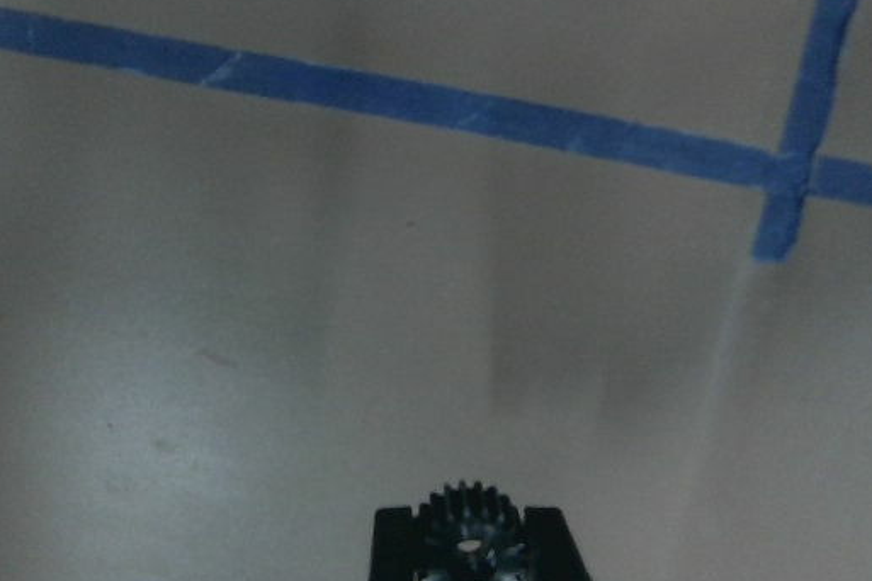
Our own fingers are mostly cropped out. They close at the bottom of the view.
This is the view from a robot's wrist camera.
the move, not forward, that aims the claw at the small dark toothed gear?
Shift 0 mm to the right and 8 mm up.

What distance is the small dark toothed gear from the camera at?
It's 152 mm away.

